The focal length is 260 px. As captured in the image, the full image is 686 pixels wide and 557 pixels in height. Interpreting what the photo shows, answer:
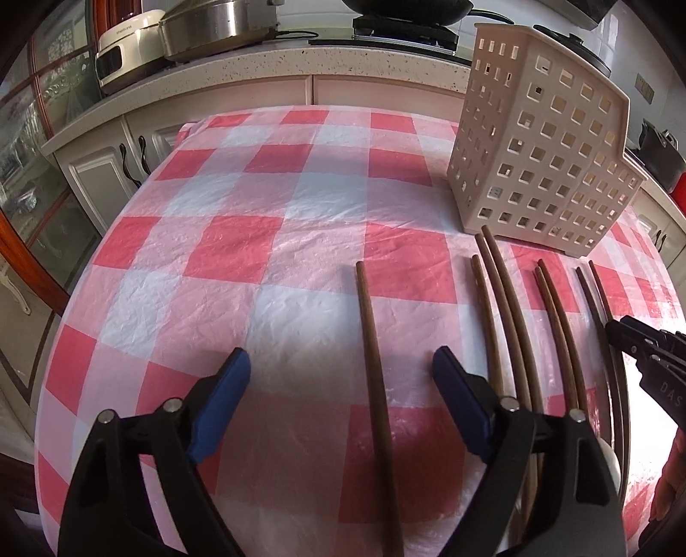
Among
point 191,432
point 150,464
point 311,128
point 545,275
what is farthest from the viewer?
point 311,128

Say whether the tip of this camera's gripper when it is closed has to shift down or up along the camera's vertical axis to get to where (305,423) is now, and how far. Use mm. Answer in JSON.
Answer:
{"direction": "down", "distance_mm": 28}

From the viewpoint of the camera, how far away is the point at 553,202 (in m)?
0.133

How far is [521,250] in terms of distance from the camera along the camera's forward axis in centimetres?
17.0

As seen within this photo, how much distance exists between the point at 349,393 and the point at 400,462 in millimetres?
41

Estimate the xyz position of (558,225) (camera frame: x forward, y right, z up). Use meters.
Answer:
(0.147, 0.163, 0.043)

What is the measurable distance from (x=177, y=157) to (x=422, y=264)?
11.52 inches

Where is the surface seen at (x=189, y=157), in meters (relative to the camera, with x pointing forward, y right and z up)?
(0.240, -0.174, 0.142)

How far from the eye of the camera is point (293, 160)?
0.226 m

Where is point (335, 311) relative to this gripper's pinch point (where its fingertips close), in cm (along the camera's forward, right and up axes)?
(0.7, -0.3, 1.9)

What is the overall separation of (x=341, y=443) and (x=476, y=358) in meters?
0.081

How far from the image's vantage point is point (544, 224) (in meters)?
0.152

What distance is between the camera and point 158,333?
12.5cm

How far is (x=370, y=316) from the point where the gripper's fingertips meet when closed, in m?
0.023

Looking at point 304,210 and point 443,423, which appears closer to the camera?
point 443,423

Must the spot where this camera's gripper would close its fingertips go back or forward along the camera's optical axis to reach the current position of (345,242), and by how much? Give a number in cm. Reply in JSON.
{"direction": "forward", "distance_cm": 3.5}

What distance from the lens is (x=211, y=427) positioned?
6.9 cm

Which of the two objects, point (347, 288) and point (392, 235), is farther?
point (392, 235)

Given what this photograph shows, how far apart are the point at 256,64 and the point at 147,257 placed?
0.951 feet

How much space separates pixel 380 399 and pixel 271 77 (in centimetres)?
39.4

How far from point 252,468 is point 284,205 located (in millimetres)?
168

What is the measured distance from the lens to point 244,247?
0.161 metres

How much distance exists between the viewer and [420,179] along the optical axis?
213mm

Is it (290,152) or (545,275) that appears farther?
(290,152)

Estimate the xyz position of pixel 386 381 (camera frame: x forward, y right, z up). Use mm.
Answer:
(117, 21, -47)

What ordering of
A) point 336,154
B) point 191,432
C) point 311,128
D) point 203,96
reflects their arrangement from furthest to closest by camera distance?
1. point 203,96
2. point 311,128
3. point 336,154
4. point 191,432

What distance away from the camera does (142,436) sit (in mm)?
54
